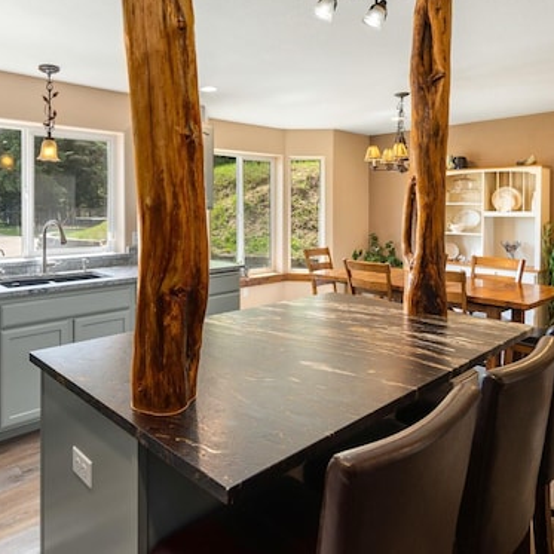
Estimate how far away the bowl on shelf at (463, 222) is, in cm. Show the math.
Opposite edges: (449, 223), (481, 222)
True size ≈ 34.7 cm
Apparent size = √((481 - 449)² + (223 - 222)²) = 32 px
Focal length ≈ 490 px
Depth = focal length × true size / apparent size = 490 × 34.7 / 32 = 531.3 cm
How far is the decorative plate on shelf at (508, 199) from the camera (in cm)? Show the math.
Opposite edges: (490, 199), (522, 199)
True size ≈ 32.7 cm
Apparent size = 522 - 490 = 32 px
Depth = focal length × true size / apparent size = 490 × 32.7 / 32 = 500.7 cm
